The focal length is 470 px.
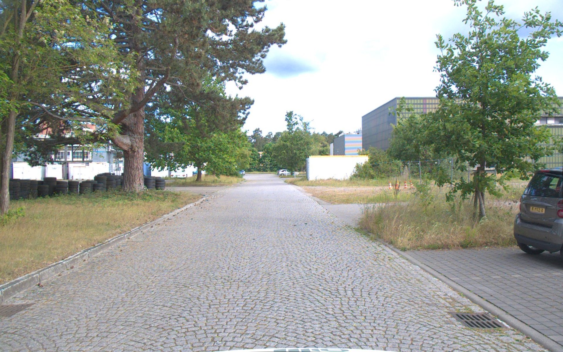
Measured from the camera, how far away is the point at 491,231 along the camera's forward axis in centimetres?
981

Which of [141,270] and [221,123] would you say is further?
[221,123]

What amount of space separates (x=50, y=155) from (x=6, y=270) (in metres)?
22.0

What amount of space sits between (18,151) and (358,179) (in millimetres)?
37123

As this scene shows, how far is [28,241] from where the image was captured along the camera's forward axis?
9.02 m

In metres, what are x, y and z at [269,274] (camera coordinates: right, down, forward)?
(-0.25, 1.45, 7.16)

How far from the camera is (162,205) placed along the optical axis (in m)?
17.8

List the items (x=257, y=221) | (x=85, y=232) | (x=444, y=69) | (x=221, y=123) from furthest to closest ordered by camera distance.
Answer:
(x=221, y=123) > (x=257, y=221) > (x=444, y=69) > (x=85, y=232)

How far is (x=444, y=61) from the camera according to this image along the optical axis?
1199cm

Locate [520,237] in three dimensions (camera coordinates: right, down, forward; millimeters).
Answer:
(4288, 1124, 8666)

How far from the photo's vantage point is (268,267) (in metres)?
7.62

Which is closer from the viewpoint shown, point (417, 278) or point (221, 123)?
point (417, 278)

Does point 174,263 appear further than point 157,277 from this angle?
Yes

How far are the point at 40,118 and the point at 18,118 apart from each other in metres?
6.60

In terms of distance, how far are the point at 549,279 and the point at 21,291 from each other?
24.4 feet

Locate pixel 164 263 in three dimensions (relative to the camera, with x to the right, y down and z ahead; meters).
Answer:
(-2.12, 1.50, 8.23)

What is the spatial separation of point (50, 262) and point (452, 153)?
980 cm

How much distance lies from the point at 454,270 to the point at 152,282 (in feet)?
15.4

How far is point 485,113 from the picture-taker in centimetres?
1116

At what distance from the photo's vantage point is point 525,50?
11343 millimetres

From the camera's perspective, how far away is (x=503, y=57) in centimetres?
1139

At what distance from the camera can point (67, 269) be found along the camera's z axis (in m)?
7.98

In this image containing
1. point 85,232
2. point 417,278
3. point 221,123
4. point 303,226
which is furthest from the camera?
point 221,123
